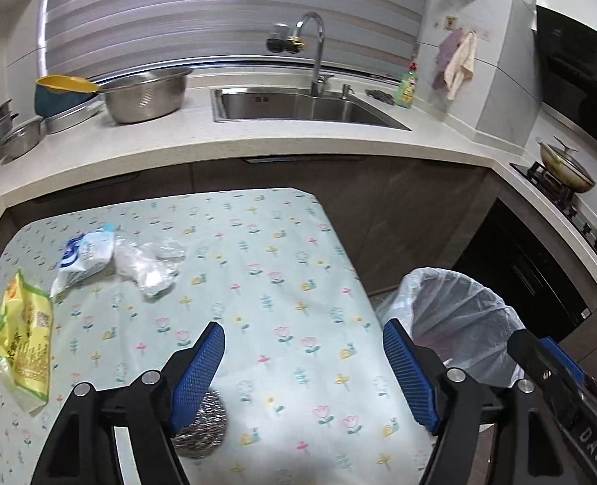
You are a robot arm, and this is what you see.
the spot at <195, 67> range from camera: 79.0 cm.
spatial distance the spot at <363, 465> to the spot at <195, 67>: 115.8 cm.
real distance the spot at <179, 79> to the spot at <230, 442>: 73.0 cm.
depth reading for the spot at <209, 88>: 82.5 cm.
